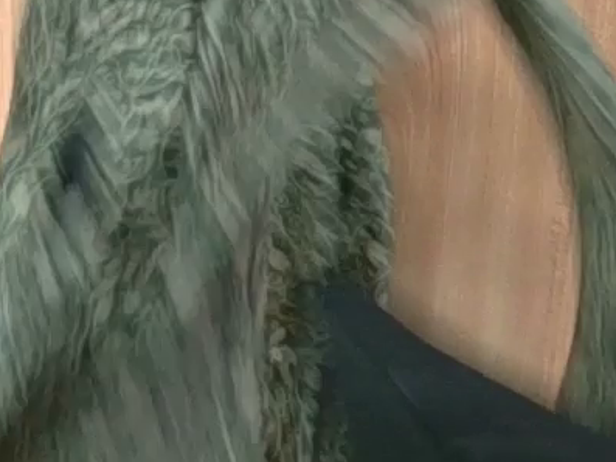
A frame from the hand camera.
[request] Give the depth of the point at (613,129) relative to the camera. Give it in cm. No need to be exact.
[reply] 29
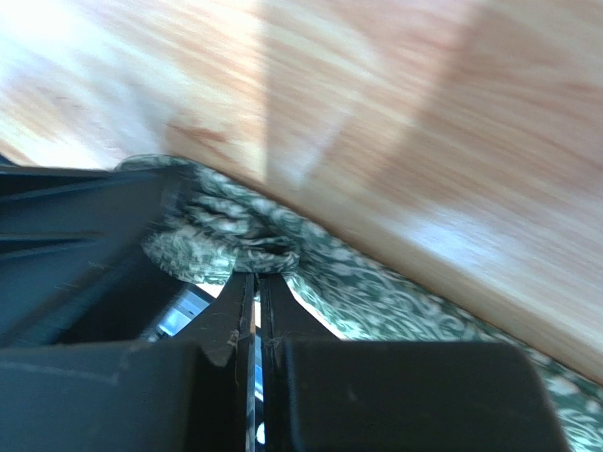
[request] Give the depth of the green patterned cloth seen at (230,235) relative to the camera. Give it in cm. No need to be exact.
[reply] 13
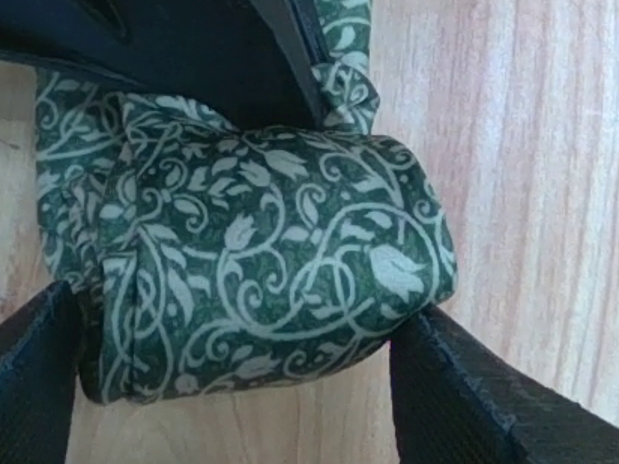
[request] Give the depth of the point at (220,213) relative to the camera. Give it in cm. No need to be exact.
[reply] 13
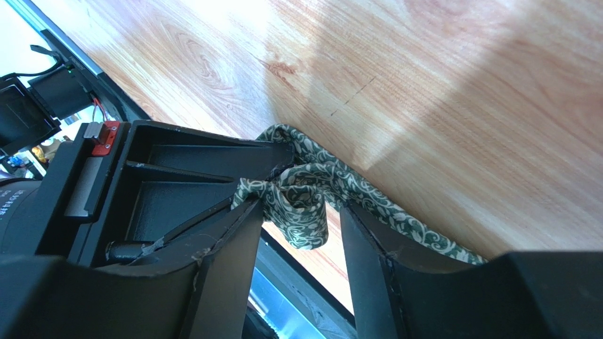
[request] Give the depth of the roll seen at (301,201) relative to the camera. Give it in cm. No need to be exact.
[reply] 14
